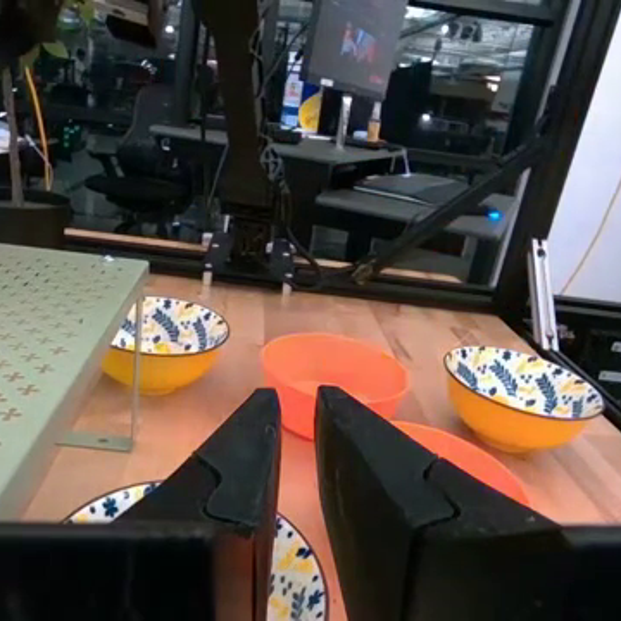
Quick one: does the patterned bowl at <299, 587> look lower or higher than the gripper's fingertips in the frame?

lower

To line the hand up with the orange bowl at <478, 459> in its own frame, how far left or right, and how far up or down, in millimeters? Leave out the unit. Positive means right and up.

(135, -150)

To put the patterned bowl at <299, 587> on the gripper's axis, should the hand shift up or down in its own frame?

down

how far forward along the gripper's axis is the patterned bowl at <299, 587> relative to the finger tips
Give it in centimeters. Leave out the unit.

8.6

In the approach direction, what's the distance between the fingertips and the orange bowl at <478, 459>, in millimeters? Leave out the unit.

204

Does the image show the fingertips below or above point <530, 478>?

above

